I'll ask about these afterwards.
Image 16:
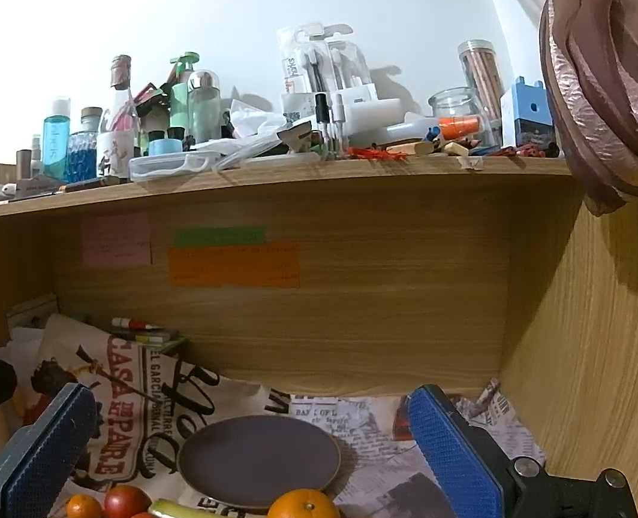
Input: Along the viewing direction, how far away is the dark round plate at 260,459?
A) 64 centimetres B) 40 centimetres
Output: B
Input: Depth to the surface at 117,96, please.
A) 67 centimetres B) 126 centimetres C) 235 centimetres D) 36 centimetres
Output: D
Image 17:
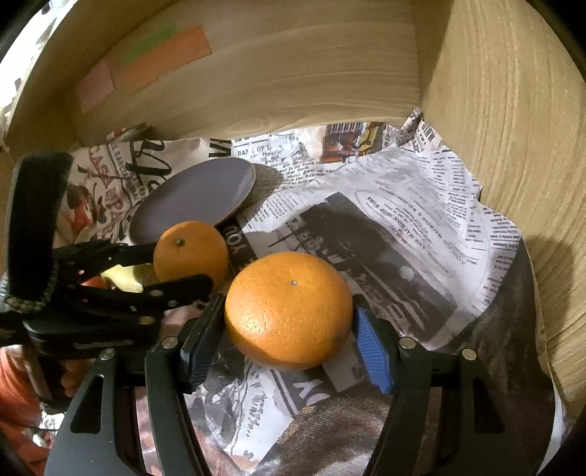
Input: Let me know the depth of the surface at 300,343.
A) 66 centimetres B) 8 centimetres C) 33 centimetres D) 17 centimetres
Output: B
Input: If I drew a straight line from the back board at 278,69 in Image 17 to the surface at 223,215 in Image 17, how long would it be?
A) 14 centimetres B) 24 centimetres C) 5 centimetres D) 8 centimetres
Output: B
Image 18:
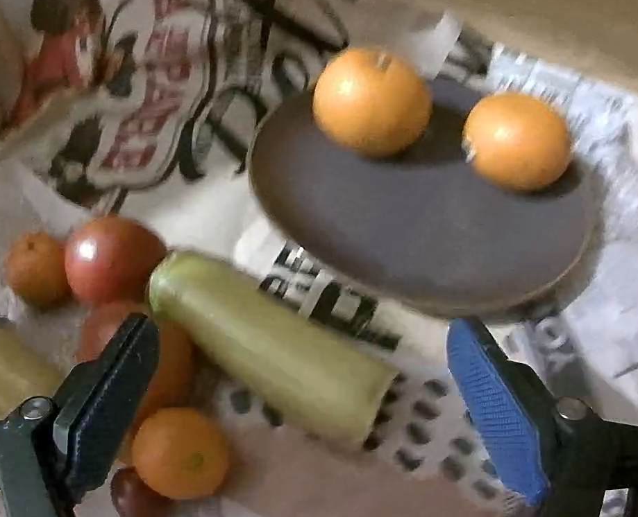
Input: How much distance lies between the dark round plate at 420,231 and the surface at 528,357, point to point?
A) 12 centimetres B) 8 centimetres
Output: B
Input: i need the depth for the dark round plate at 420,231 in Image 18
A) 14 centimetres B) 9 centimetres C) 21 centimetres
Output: C
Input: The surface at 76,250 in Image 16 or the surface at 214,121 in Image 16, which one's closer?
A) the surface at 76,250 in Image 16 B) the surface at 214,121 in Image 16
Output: B
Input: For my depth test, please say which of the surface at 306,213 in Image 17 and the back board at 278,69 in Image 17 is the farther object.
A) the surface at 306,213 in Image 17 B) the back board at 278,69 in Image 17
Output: B
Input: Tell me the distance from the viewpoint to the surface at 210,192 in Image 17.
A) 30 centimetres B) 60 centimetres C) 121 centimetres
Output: A
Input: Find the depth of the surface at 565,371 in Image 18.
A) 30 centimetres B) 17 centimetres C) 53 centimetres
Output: B
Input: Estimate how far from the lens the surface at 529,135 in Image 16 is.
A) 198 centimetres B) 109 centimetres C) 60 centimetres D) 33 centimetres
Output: D
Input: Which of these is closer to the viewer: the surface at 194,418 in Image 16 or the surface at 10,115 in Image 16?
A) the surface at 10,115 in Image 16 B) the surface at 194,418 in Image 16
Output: B
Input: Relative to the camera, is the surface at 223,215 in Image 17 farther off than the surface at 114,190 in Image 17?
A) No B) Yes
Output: A
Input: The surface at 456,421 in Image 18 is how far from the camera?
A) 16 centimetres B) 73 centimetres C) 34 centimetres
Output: A
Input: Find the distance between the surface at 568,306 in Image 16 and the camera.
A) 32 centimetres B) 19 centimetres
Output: A
